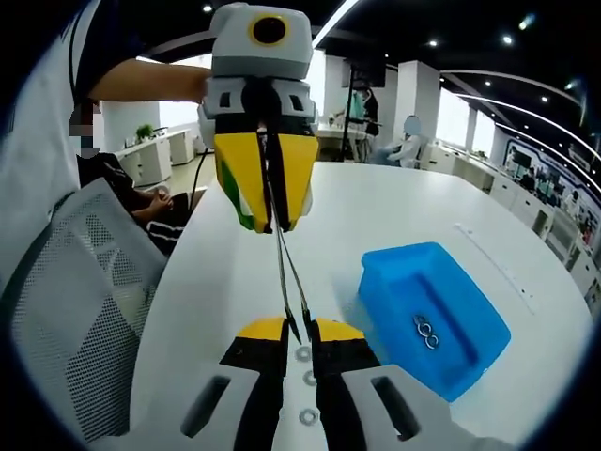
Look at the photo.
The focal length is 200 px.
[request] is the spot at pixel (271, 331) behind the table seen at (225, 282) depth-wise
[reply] No.
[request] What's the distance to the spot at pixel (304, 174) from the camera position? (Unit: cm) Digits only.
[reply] 9.8
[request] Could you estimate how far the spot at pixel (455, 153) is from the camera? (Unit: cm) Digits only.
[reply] 221.8
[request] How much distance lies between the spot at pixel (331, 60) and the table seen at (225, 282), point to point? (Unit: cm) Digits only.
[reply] 455.4
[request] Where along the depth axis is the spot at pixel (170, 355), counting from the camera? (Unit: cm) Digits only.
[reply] 13.1
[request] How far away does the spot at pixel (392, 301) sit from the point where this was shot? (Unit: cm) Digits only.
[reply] 14.9
